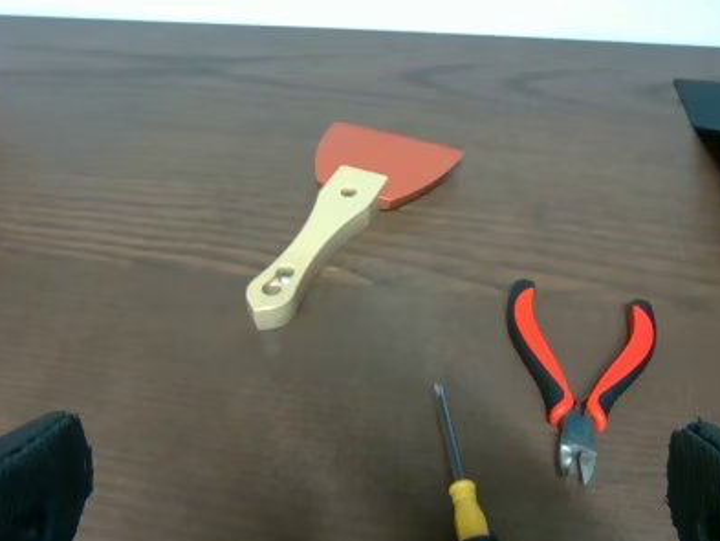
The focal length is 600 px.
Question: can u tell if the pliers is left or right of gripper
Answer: right

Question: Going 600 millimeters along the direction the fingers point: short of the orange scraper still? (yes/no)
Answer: no

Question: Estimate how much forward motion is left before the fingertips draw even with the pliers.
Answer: 123 millimeters

